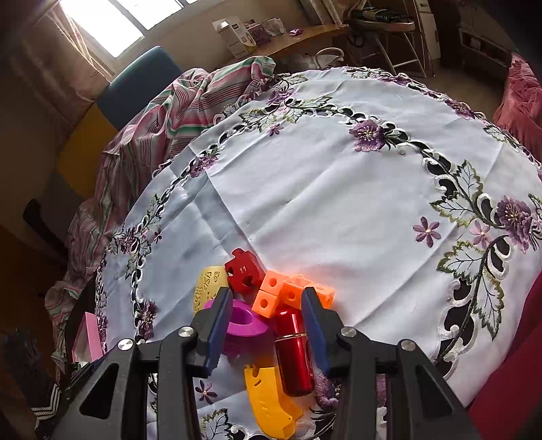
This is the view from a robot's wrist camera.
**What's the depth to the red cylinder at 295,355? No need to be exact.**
About 13 centimetres from the camera.

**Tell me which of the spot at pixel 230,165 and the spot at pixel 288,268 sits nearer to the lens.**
The spot at pixel 288,268, by the look of it.

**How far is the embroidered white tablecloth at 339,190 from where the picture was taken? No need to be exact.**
Its depth is about 21 centimetres.

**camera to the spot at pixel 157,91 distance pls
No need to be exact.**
The spot at pixel 157,91 sits about 63 centimetres away.

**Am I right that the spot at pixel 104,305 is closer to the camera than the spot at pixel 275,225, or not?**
no

